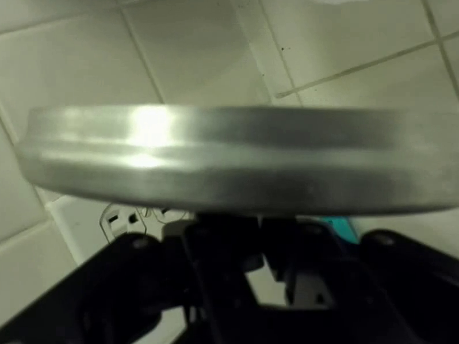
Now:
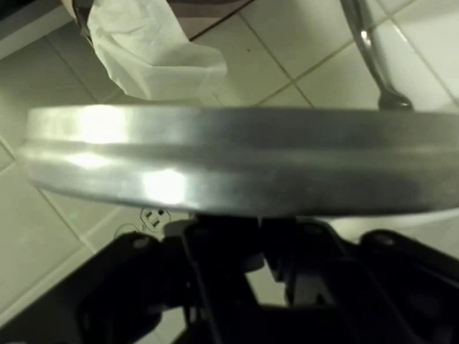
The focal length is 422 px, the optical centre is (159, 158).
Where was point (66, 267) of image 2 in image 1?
[10, 247]
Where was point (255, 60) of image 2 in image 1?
[382, 0]
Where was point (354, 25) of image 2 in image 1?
out of view
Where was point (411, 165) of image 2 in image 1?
moved
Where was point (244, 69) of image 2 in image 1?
[352, 14]
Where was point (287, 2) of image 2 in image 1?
out of view
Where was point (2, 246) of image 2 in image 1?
out of view
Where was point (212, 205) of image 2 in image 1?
moved
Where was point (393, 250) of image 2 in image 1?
on the gripper
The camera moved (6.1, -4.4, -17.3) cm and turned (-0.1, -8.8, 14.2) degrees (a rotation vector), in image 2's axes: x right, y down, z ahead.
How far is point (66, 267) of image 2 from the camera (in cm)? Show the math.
In image 1: (10, 247)
Lens distortion: small
With the camera's turn undone = (10, 247) rotated by (0.1, 8.8, -14.2) degrees = (104, 268)
Shift in x = 104 − 66 = 38 px
Pixels from centre = 104 − 159 = -55 px
Depth = (focal length × move right − pixels from centre × move ahead) / shift = (422 × 6.1 − (-55) × (-17.3)) / 38 = (2574.2 − 951.5) / 38 = 1622.7 / 38 = 42.7 cm
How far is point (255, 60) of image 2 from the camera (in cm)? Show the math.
In image 1: (382, 0)
Lens distortion: small
With the camera's turn undone = (382, 0) rotated by (0.1, 8.8, -14.2) degrees = (420, -79)
Shift in x = 420 − 255 = 165 px
Pixels from centre = 420 − 159 = 261 px
Depth = (focal length × move right − pixels from centre × move ahead) / shift = (422 × 6.1 − 261 × (-17.3)) / 165 = (2574.2 − (-4515.3)) / 165 = 7089.5 / 165 = 43.0 cm
